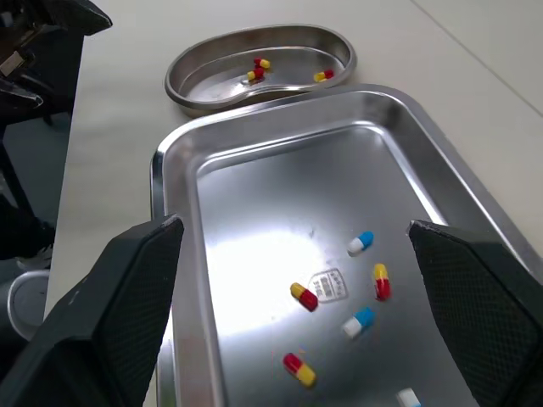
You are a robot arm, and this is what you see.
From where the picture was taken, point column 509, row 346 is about 0.061 m away.
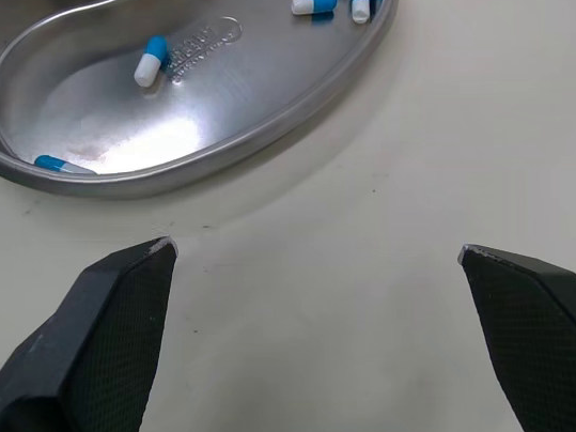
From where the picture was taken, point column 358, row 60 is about 0.150 m away.
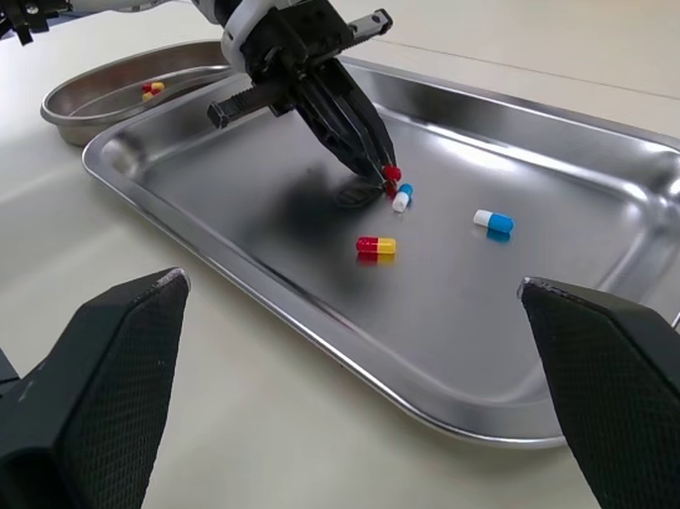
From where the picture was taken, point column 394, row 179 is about 0.269 m away.
